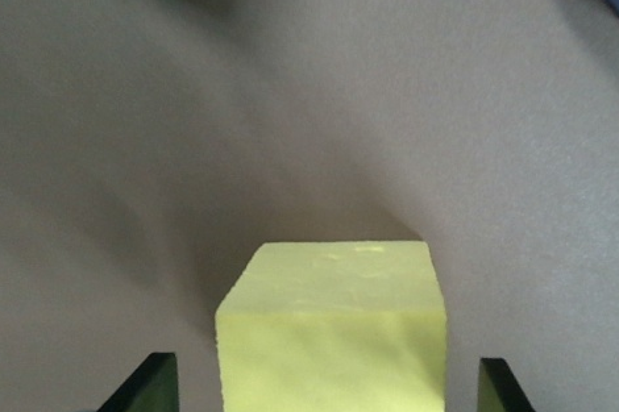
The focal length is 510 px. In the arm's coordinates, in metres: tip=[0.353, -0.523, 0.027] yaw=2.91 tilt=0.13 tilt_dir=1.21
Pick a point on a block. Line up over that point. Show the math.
Block: pixel (332, 317)
Going straight down, the gripper lands at: (328, 382)
Gap right in the image ≈ 0.004 m
Gap up in the image ≈ 0.033 m
Image right, in the arm's axes = (cos(yaw), sin(yaw)) = (cos(2.91), sin(2.91)) = (-0.973, 0.230)
Image up, in the arm's axes = (-sin(yaw), cos(yaw)) = (-0.230, -0.973)
Move = gap right · image right + gap up · image up = 0.004 · (-0.973, 0.230) + 0.033 · (-0.230, -0.973) = (-0.011, -0.031) m
Goal = tip + move = (0.353, -0.523) + (-0.011, -0.031) = (0.342, -0.554) m
Length of the move = √((-0.011)² + (-0.031)²) = 0.033 m
Lined up to begin with (within 0.02 m)? 0.033 ≥ 0.02, so no
